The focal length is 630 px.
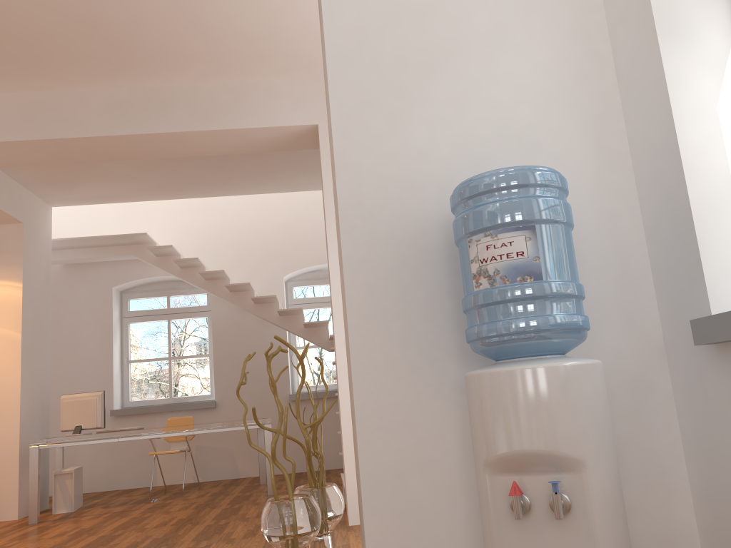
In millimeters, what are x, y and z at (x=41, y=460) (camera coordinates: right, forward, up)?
(-3440, 6727, -1984)

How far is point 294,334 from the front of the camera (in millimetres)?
8054

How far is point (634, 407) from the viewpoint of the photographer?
220cm

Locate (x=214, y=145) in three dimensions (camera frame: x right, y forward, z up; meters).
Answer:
(-1.24, 5.19, 1.06)

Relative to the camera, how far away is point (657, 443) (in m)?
2.18

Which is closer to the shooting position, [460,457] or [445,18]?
[460,457]

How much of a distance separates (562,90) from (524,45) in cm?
23

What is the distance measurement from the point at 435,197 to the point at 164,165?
192 inches

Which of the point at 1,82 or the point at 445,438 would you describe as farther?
the point at 1,82

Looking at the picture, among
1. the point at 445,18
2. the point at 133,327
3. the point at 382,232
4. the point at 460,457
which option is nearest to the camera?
the point at 460,457

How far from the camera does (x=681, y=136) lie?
2088mm

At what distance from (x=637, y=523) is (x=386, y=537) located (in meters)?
0.85

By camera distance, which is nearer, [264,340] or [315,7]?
[315,7]

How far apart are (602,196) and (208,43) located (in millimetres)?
3190

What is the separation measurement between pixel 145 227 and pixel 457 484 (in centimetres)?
754

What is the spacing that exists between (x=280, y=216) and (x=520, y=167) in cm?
720

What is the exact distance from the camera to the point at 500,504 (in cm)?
179

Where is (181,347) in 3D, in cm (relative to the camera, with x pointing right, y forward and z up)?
(-305, 1050, -121)

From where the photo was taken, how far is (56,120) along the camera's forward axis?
4.85m

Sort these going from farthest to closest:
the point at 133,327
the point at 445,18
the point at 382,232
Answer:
1. the point at 133,327
2. the point at 445,18
3. the point at 382,232

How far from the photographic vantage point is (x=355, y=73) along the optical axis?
7.86 ft

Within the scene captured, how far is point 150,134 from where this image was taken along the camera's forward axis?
4.89 meters

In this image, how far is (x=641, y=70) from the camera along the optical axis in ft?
7.47
